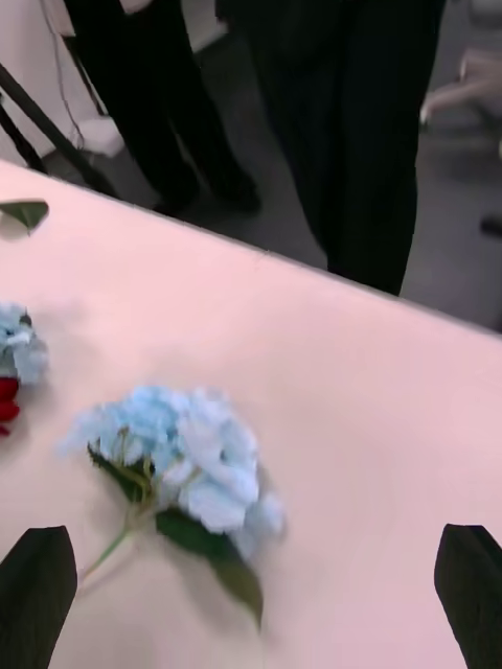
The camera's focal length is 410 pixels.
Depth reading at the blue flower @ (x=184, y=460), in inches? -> 11
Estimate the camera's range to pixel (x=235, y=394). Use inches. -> 15
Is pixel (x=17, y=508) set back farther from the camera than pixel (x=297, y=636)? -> Yes
